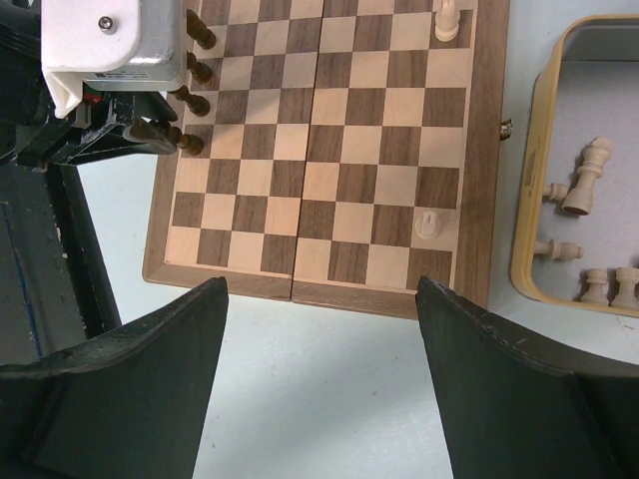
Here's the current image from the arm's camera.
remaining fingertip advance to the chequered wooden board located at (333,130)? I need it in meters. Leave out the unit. 0.181
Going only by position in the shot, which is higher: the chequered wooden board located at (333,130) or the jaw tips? the chequered wooden board located at (333,130)
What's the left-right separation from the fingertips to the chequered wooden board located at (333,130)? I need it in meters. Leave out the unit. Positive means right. +0.009
